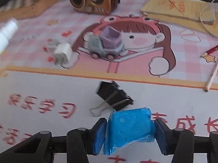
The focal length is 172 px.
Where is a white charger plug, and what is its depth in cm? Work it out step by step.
Pixel: (62, 54)
Edge pixels: (59, 64), (68, 42)
Apparent size = sqrt((68 - 59)^2 + (64 - 42)^2) = 24 px
Actual size ≈ 4.2 cm
Distance = focal length * actual size / apparent size = 172 * 4.2 / 24 = 30.1 cm
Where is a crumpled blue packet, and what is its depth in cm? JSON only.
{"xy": [130, 128], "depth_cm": 13.0}
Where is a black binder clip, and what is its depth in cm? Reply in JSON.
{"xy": [114, 100], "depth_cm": 20.7}
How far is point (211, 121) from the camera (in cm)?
19.9
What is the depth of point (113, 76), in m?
0.266
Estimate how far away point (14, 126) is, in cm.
21.0
